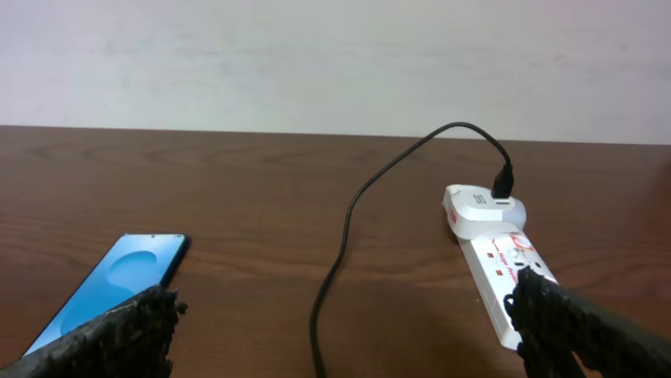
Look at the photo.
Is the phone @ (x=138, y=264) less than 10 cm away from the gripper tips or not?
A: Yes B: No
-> B
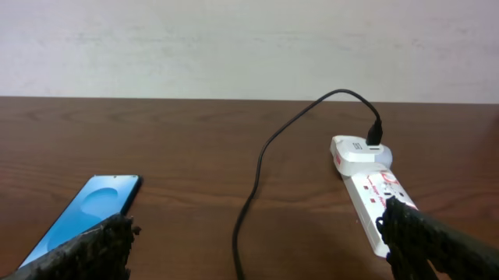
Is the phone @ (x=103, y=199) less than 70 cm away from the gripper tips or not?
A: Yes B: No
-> A
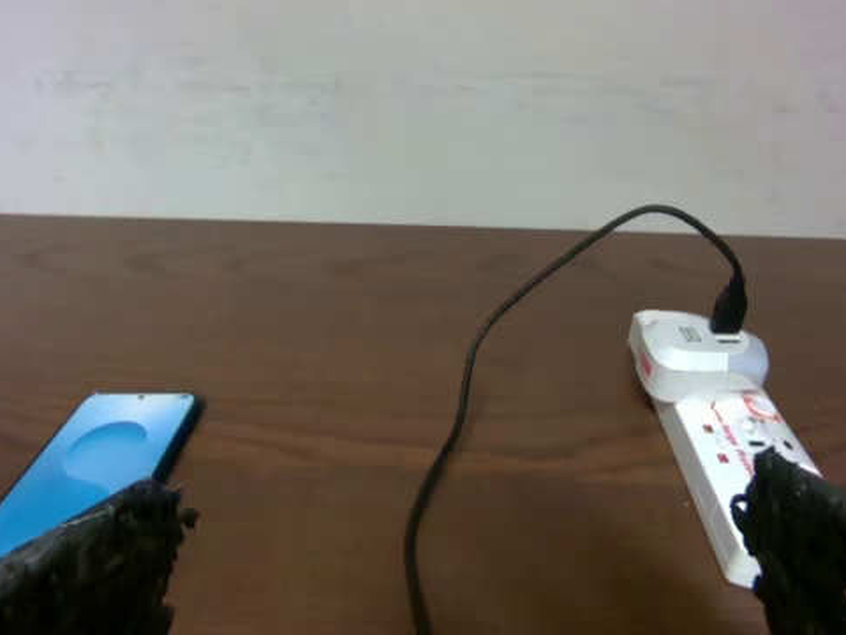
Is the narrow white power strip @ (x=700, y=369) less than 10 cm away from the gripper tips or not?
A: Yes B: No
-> B
